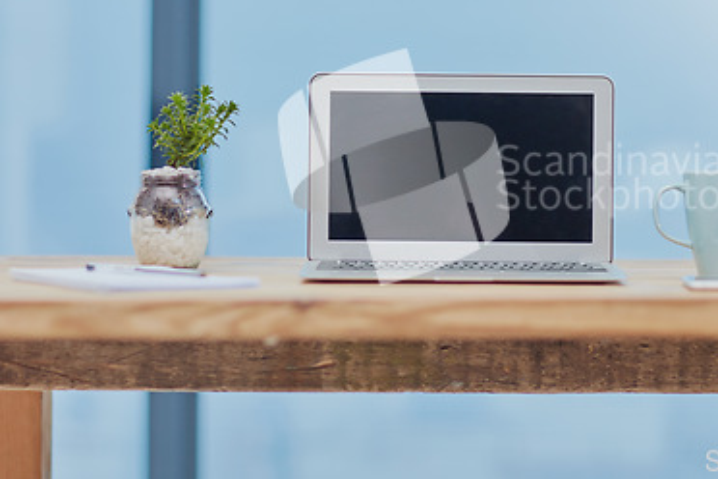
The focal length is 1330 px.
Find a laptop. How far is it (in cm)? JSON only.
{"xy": [460, 178], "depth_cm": 138.3}
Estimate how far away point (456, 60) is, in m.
1.635
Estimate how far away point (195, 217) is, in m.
1.376
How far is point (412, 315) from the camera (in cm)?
117.0
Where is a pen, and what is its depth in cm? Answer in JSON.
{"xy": [141, 269], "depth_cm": 127.6}
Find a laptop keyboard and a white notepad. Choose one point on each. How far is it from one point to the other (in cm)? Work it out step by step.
Laptop keyboard: pixel (468, 265), depth ≈ 133.8 cm
White notepad: pixel (128, 281), depth ≈ 120.4 cm
Difference in the image plane ≈ 30.6 cm
Depth difference = 133.8 − 120.4 = 13.4 cm
Total distance = √(difference in the image plane² + depth difference²) = √(30.6² + 13.4²) = 33.4 cm
